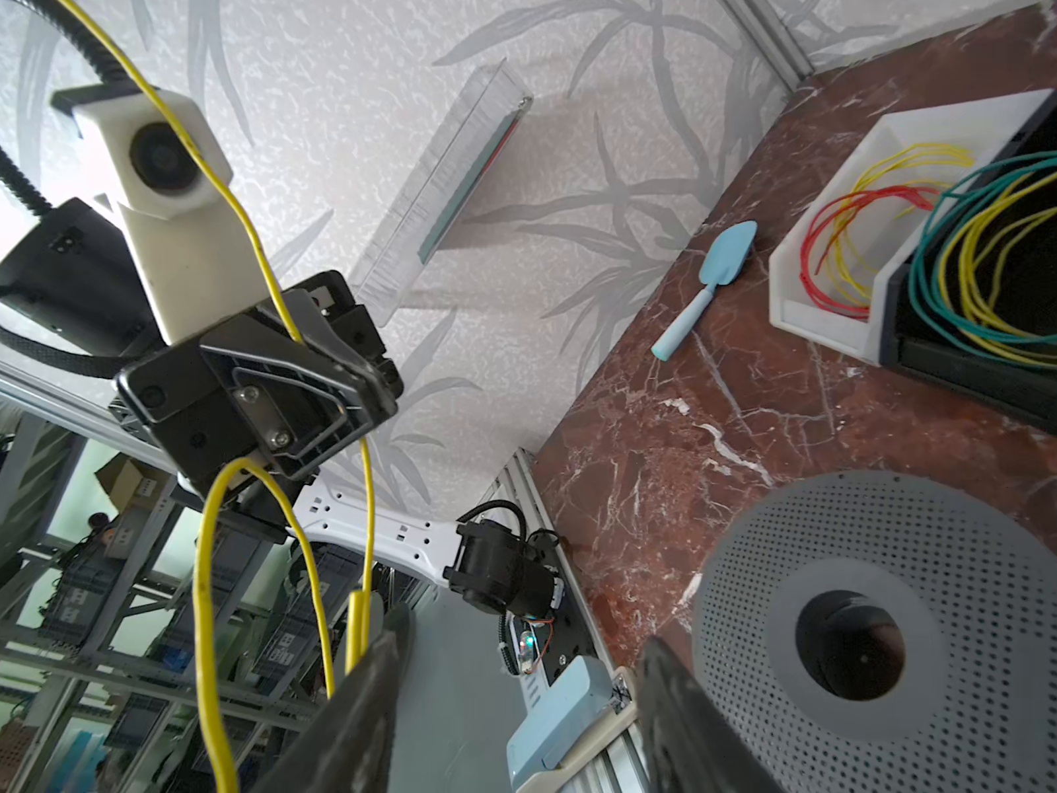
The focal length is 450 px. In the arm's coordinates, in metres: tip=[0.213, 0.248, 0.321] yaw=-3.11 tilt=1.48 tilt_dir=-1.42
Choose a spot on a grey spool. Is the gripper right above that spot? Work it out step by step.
Grey spool: at (1013, 706)
Going straight down, the gripper lands: below the image
Offset right in the image ≈ 0.044 m
Offset up in the image ≈ 0.037 m
Image right, in the arm's axes = (cos(yaw), sin(yaw)) = (cos(-3.11), sin(-3.11)) = (-1.000, -0.032)
Image up, in the arm's axes = (-sin(yaw), cos(yaw)) = (0.032, -1.000)
Move = offset right × image right + offset up × image up = 0.044 × (-1.000, -0.032) + 0.037 × (0.032, -1.000) = (-0.043, -0.038) m
Goal = tip + move = (0.213, 0.248) + (-0.043, -0.038) = (0.170, 0.210) m
Distance to move = √((-0.043)² + (-0.038)²) = 0.057 m
Lined up (within 0.02 m)? 0.057 ≥ 0.02, so no
